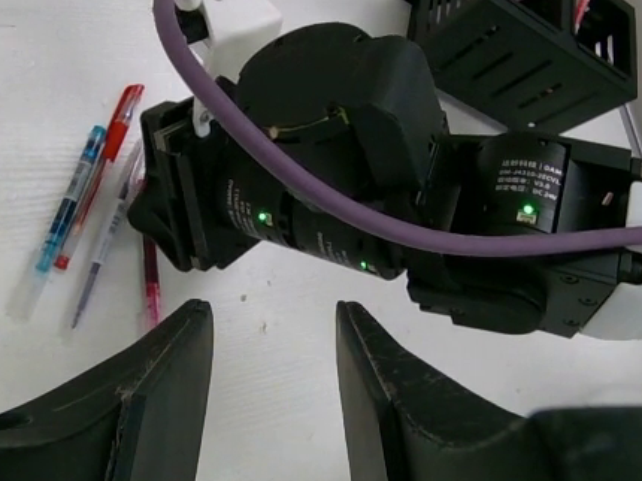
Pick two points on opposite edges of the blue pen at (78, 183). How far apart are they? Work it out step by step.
Physical span ~ 11.0 cm
Edges: (41, 272), (102, 128)
Span in the image = sqrt((102 - 41)**2 + (272 - 128)**2) = 156 px
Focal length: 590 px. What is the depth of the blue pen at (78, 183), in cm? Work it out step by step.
Depth = focal length * physical span / span in the image = 590 * 11.0 / 156 = 41.6 cm
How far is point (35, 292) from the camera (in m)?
0.369
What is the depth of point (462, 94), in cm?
56.3
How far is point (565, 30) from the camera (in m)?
0.487
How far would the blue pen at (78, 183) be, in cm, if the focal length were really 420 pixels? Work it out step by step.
Depth = focal length * physical span / span in the image = 420 * 11.0 / 156 = 29.6 cm
